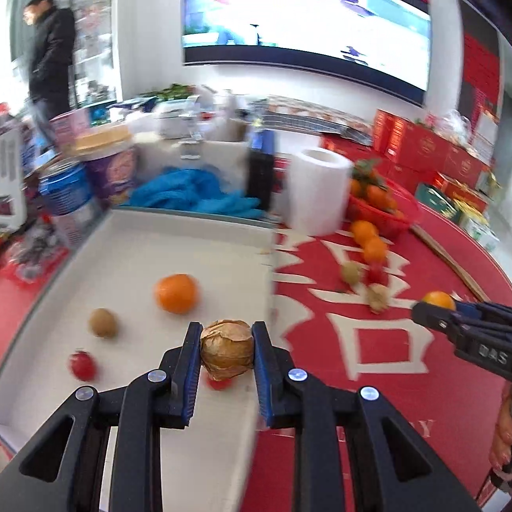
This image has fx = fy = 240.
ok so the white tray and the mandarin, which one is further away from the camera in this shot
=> the white tray
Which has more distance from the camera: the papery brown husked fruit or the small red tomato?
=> the small red tomato
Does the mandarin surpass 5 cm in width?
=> no
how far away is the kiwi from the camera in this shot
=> about 17.9 cm
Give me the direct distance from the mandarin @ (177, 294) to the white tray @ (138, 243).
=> about 12.0 cm
